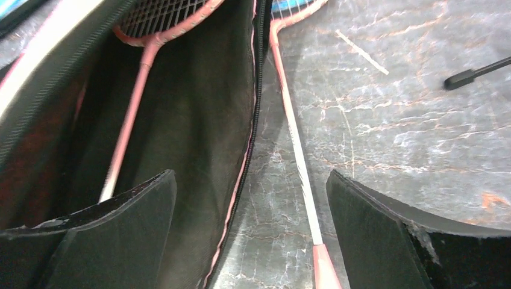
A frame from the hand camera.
[request] In which direction, right or left, would the black tripod at 463,78 travel across the frame if it were brought toward the middle?
[reply] Left
[request] Which way would you flick the pink racket at 158,20, left or right from the camera's view, to widen its gap to the black tripod at 463,78?
[reply] Left
[request] Scanning the photo from top to bottom, do you reach the pink racket at 158,20 after the black tripod at 463,78?
[reply] No
[request] To approach the pink racket at 158,20 from its side facing toward the gripper, should you come in from the left or right, in the camera's view?
[reply] Right
[request] A graduated filter darkens the photo progressively toward its top edge. Which of the pink racket at 158,20 or the black tripod at 463,78 gets darkened more?
[reply] The pink racket
